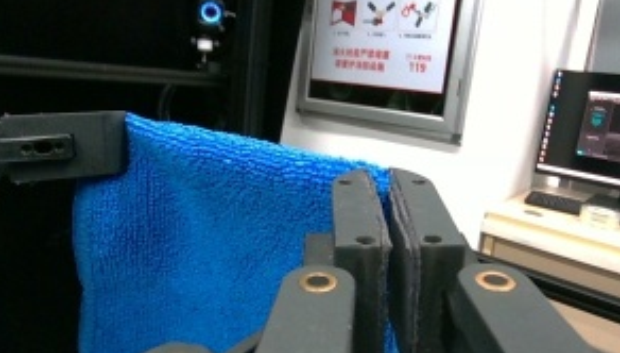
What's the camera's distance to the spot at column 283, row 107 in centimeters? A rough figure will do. 140
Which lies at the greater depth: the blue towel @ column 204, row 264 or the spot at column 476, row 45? spot at column 476, row 45
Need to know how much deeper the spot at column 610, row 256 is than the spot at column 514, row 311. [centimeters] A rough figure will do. 101
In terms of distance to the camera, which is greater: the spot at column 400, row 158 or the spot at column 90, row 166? spot at column 400, row 158
